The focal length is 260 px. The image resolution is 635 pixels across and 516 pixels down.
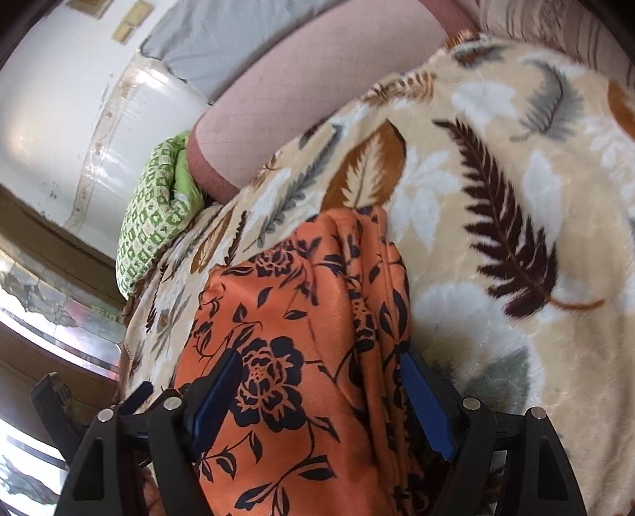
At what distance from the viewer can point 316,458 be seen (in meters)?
0.10

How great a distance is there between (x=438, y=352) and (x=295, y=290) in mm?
107

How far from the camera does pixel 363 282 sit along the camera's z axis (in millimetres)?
169

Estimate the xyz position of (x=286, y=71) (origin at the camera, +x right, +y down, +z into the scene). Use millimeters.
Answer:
(-65, -398, 432)

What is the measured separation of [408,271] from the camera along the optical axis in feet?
0.59

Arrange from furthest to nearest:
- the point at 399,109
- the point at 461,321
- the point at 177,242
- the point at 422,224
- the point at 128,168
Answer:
the point at 128,168, the point at 177,242, the point at 399,109, the point at 422,224, the point at 461,321

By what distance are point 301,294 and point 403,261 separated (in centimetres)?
7.8

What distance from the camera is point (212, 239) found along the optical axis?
0.51 meters

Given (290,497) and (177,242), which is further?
(177,242)

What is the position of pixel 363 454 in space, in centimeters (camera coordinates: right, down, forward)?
(2.0, 8.4, 8.5)

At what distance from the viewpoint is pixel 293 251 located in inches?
8.25

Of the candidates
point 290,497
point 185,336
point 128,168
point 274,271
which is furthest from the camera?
point 128,168

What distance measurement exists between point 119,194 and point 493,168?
4.197 feet

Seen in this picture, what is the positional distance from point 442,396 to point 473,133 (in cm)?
23.3

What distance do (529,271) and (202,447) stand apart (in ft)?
0.60

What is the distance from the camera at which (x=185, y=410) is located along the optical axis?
64mm

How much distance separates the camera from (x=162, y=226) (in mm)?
564

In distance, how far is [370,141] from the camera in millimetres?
301

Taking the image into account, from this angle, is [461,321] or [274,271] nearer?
[461,321]

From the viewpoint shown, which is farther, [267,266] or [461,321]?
[267,266]

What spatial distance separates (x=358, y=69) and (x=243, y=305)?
485mm

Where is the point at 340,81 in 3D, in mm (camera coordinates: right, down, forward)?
(46, -360, 425)

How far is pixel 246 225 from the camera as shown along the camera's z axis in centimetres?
41.5
